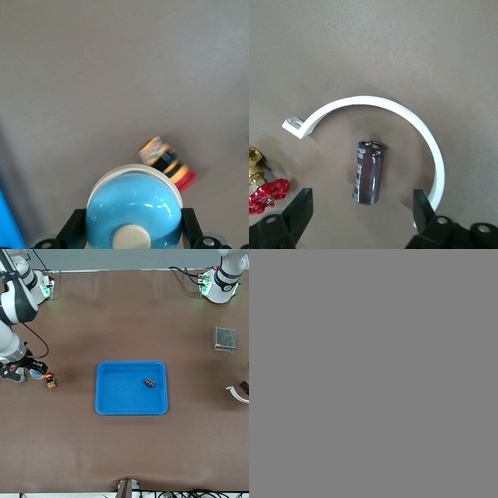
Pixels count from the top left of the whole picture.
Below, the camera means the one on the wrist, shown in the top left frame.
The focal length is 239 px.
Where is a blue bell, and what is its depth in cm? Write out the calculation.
Location: (135, 214)
Edge pixels: (85, 217), (181, 221)
Size in pixels = √((181 - 85)² + (221 - 217)²) = 96 px
Actual size ≈ 5.5 cm
Distance from the camera = focal length × actual size / size in pixels = 239 × 5.5 / 96 = 13.7 cm
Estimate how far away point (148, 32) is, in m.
0.317
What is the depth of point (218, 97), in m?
0.323
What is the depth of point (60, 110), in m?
0.337
